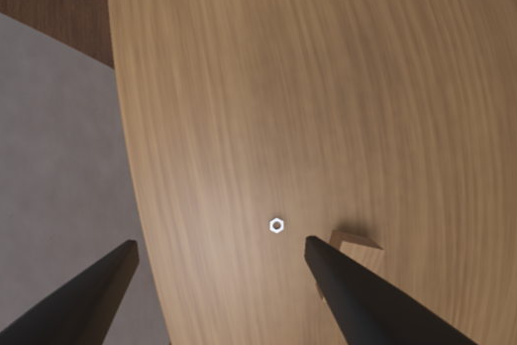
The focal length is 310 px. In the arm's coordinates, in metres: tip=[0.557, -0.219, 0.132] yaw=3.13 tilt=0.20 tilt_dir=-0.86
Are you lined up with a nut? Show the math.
Nut: at (276, 229)
Going straight down, the gripper lands at: (245, 192)
Offset right in the picture ≈ 0.031 m
Offset up in the picture ≈ -0.037 m
Picture right, in the arm's axes = (cos(yaw), sin(yaw)) = (cos(3.13), sin(3.13)) = (-1.000, 0.012)
Picture up, in the arm's axes = (-sin(yaw), cos(yaw)) = (-0.012, -1.000)
Move = offset right · picture right + offset up · picture up = 0.031 · (-1.000, 0.012) + (-0.037) · (-0.012, -1.000) = (-0.031, 0.037) m
Target = tip + move = (0.557, -0.219) + (-0.031, 0.037) = (0.526, -0.182) m
Distance to move = √((-0.031)² + 0.037²) = 0.048 m
Lined up (within 0.02 m)? 0.048 ≥ 0.02, so no
